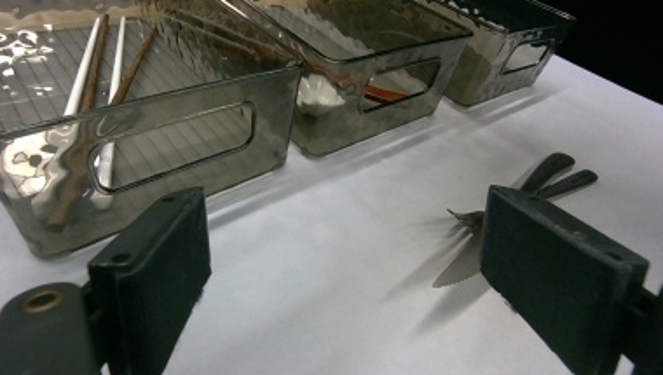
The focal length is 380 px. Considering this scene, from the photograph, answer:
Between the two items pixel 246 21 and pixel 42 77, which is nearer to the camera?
pixel 246 21

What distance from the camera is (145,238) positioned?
7.0 cm

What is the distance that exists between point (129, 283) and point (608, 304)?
3.15 inches

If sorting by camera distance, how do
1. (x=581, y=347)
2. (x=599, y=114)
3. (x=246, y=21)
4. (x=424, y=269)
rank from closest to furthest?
(x=581, y=347)
(x=424, y=269)
(x=246, y=21)
(x=599, y=114)

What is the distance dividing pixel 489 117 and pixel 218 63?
0.254 metres

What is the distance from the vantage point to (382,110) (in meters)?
0.284

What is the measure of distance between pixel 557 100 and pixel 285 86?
1.175 ft

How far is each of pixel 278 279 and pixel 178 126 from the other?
0.454ft

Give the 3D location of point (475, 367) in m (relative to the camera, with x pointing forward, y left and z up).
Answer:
(0.184, -0.069, -0.086)

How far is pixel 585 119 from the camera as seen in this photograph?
0.410 metres

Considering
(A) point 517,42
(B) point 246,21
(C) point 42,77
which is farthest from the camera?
(A) point 517,42

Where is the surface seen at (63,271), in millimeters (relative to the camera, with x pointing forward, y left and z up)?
(173, 126, -40)

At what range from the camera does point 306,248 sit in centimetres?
21.3

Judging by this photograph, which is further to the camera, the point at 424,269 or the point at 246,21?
the point at 246,21

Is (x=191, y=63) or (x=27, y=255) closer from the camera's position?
(x=27, y=255)

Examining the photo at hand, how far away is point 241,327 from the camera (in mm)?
173

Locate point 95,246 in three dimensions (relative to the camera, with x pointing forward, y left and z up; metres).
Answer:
(0.185, 0.119, -0.030)

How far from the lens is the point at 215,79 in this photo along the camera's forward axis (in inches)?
11.69

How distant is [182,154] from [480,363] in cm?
20.8

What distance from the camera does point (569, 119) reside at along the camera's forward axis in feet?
1.320

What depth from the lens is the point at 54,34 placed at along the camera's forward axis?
0.319 m

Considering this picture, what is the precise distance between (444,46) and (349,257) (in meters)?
0.173

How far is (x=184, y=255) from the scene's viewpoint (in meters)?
0.081
